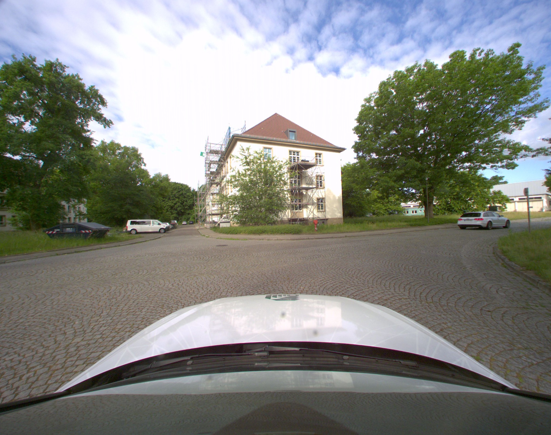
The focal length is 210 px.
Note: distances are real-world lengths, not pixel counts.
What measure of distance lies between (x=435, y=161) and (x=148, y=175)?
5612 cm

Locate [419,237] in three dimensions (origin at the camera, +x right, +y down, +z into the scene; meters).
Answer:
(8.20, 1.24, 12.10)

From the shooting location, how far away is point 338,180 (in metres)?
33.2

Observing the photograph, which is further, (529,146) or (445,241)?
(529,146)

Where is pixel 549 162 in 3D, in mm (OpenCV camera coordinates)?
(16679, -3271, 12739)

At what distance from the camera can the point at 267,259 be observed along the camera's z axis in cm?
750

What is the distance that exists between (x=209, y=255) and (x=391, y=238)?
33.1 ft

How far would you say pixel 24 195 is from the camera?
23404 mm

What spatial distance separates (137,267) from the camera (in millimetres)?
6863

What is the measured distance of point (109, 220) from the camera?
42902 millimetres

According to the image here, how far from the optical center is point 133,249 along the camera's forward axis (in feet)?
37.3

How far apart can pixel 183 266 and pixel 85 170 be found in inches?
1263

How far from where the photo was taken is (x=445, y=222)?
73.5 ft

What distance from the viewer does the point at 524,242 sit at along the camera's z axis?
767 cm

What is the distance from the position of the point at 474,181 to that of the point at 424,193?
20.0 ft

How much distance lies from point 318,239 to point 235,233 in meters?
8.90

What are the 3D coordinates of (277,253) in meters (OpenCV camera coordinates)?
(-0.07, 1.50, 8.53)

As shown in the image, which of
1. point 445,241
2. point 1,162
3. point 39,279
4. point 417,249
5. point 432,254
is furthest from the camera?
point 1,162

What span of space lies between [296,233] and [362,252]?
888cm

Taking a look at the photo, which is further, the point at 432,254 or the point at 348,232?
the point at 348,232

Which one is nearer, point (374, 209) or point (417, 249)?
point (417, 249)

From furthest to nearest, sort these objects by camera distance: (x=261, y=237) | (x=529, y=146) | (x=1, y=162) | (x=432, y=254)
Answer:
(x=1, y=162) → (x=529, y=146) → (x=261, y=237) → (x=432, y=254)

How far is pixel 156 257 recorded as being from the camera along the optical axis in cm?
843
